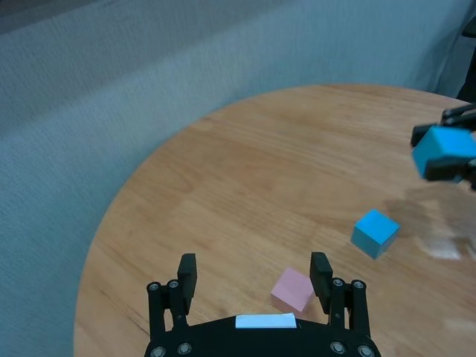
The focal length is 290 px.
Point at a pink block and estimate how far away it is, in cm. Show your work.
Pixel: (291, 291)
Endpoints: (276, 284), (308, 301)
Apparent size = sqrt((308 - 276)^2 + (301 - 284)^2) = 36 px
Real size ≈ 3.0 cm
Depth = focal length * real size / apparent size = 290 * 3.0 / 36 = 24.2 cm
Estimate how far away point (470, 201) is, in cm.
31.7
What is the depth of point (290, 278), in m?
0.260
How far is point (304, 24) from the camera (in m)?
0.558
